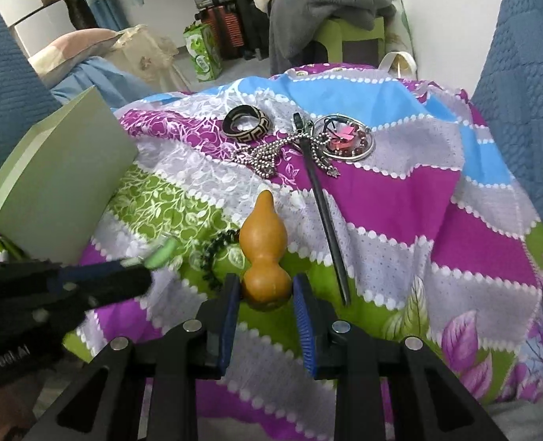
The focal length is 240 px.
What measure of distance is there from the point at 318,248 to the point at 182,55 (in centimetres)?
229.8

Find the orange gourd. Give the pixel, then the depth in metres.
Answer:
(262, 254), 0.133 metres

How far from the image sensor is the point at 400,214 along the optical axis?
0.565 feet

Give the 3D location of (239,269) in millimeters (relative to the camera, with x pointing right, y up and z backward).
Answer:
(-23, -35, -168)

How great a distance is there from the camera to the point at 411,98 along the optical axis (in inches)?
7.34

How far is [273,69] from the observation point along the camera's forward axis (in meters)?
0.747

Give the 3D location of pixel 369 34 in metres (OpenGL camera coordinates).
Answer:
(0.264, 0.489, -0.462)

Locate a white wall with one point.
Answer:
(435, 13)

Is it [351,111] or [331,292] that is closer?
[331,292]

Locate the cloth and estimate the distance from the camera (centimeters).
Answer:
(403, 199), 17.7 centimeters

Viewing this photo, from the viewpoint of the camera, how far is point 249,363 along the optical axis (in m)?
0.130

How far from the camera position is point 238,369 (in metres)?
0.128

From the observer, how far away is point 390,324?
132 mm

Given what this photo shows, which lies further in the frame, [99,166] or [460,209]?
[99,166]

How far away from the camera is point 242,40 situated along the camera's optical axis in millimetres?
1258

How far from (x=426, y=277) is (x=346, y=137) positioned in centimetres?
14.8

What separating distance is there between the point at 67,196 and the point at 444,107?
364 millimetres

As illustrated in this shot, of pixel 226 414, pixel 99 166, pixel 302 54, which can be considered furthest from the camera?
pixel 302 54

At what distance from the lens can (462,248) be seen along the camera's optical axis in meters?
0.135

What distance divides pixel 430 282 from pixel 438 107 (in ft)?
0.566
